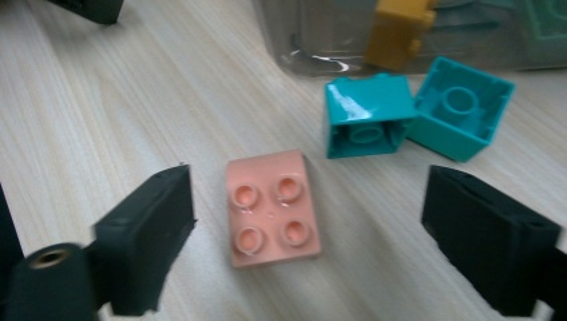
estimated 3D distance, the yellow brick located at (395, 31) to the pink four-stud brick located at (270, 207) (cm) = 9
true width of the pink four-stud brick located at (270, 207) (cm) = 3
